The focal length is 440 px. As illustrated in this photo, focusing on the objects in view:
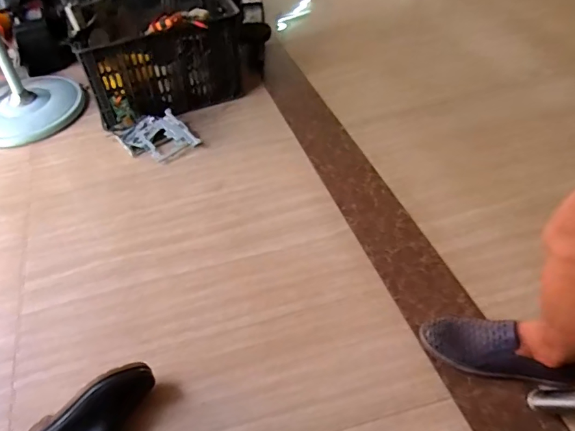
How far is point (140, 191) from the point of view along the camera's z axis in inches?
46.49

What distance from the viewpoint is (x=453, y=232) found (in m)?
1.103

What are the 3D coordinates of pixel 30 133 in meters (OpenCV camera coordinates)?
(-0.851, -0.272, 1.363)

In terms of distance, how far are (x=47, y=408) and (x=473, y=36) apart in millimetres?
2075

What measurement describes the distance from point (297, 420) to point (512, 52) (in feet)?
5.394

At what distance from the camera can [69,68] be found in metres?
1.802

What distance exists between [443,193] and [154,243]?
2.422 feet

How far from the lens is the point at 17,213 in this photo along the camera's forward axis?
113.5 cm

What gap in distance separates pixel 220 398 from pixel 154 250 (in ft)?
1.318

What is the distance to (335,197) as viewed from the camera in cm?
118.2

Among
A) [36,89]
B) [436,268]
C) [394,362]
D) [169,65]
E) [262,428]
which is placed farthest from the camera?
[36,89]

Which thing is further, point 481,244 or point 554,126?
point 554,126

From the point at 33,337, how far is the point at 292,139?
86.4cm

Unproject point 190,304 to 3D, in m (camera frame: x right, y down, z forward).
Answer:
(-0.216, 0.197, 0.948)

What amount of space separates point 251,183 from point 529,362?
2.366ft

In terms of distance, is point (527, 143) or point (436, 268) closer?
point (436, 268)

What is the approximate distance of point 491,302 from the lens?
0.969m

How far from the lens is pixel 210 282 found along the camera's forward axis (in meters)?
0.994

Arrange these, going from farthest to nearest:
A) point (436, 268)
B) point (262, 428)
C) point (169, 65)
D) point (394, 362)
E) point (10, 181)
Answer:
point (169, 65)
point (10, 181)
point (436, 268)
point (394, 362)
point (262, 428)

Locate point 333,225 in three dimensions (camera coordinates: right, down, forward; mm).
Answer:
(105, 26, 1115)

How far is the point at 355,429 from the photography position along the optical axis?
807mm

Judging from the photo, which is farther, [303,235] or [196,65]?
[196,65]

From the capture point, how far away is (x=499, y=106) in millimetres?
1479
